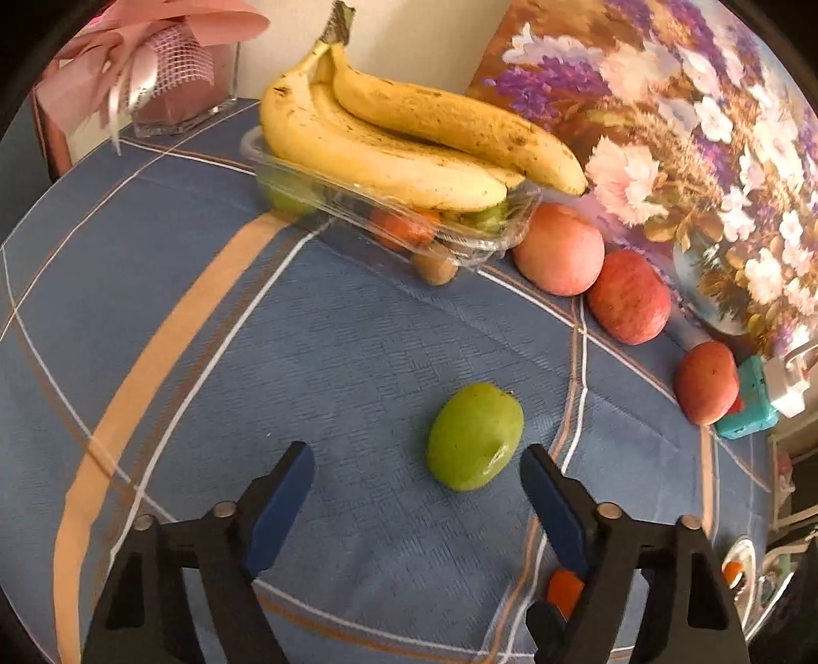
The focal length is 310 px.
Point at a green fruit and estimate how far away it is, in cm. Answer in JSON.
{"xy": [475, 434], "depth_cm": 12.3}
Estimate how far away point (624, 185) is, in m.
0.186
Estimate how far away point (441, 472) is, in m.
0.125
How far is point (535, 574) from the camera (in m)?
0.128
